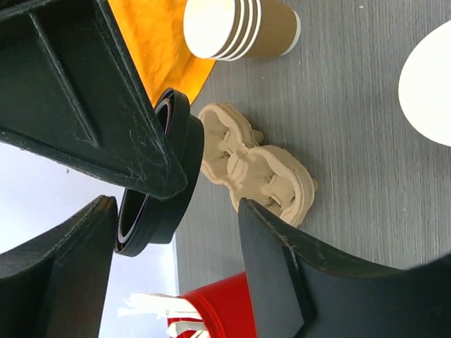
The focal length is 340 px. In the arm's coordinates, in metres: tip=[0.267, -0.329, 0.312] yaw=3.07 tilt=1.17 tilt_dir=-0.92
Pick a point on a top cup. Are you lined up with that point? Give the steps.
Top cup: at (213, 7)
Where the gripper would land if it went straight down: (177, 203)
Offset right in the picture ≈ -0.179 m (as if seen from straight overhead; perspective puts the point's pixel right of the landing spot)
Offset up in the picture ≈ 0.164 m
Picture right, in the arm's axes = (cos(yaw), sin(yaw)) = (cos(3.07), sin(3.07)) = (-0.997, 0.072)
Picture up, in the arm's axes = (-sin(yaw), cos(yaw)) = (-0.072, -0.997)
Move = offset right × picture right + offset up × picture up = -0.179 × (-0.997, 0.072) + 0.164 × (-0.072, -0.997) = (0.167, -0.176) m
Target = tip + move = (0.267, -0.329) + (0.167, -0.176) = (0.434, -0.505) m
Distance to move = √(0.167² + (-0.176)²) = 0.243 m
Lined up (within 0.02 m)? 0.243 ≥ 0.02, so no
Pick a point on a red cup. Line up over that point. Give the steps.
Red cup: at (222, 303)
Where the gripper would land if it went straight down: (177, 203)
Offset right in the picture ≈ -0.179 m (as if seen from straight overhead; perspective puts the point's pixel right of the landing spot)
Offset up in the picture ≈ -0.186 m
Picture right, in the arm's axes = (cos(yaw), sin(yaw)) = (cos(3.07), sin(3.07)) = (-0.997, 0.072)
Picture up, in the arm's axes = (-sin(yaw), cos(yaw)) = (-0.072, -0.997)
Move = offset right × picture right + offset up × picture up = -0.179 × (-0.997, 0.072) + (-0.186) × (-0.072, -0.997) = (0.192, 0.173) m
Target = tip + move = (0.267, -0.329) + (0.192, 0.173) = (0.459, -0.156) m
Distance to move = √(0.192² + 0.173²) = 0.258 m
Lined up before moving (within 0.02 m)? 0.258 ≥ 0.02, so no
